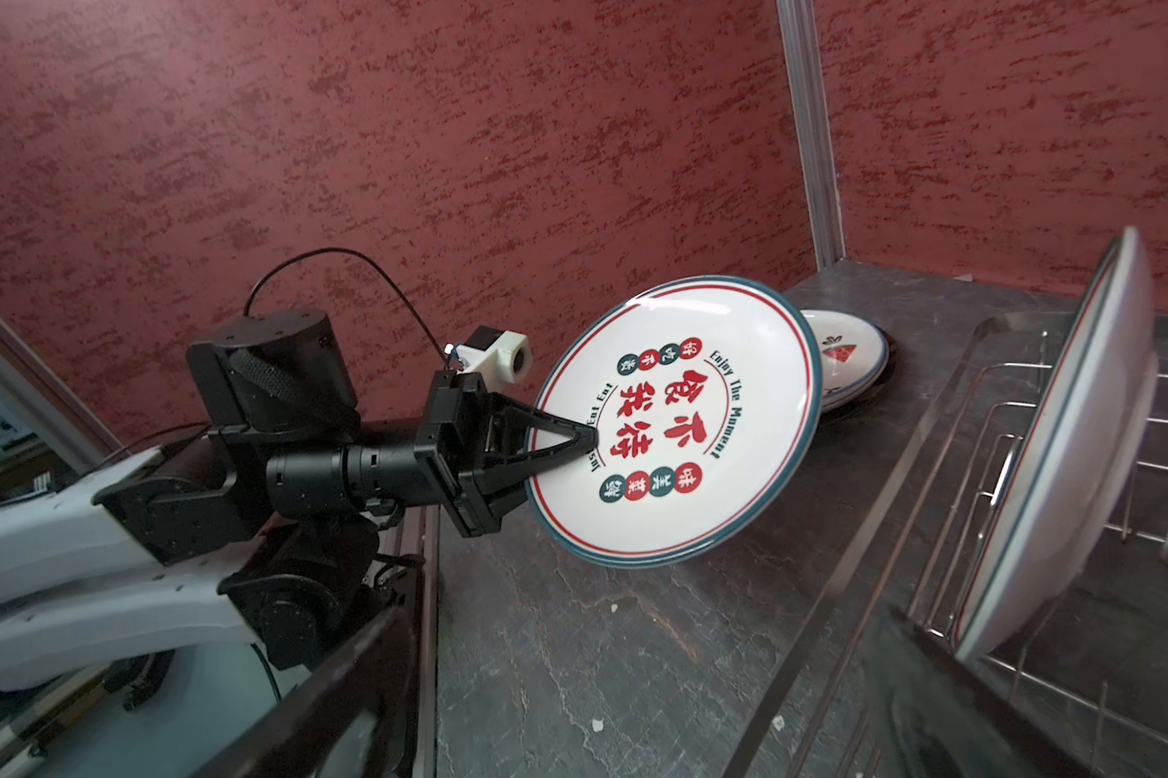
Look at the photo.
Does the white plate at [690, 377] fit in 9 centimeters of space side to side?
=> No
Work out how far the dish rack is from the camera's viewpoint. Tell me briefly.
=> That's 23.2 centimeters.
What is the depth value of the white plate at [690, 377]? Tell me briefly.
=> 31.1 centimeters or so.
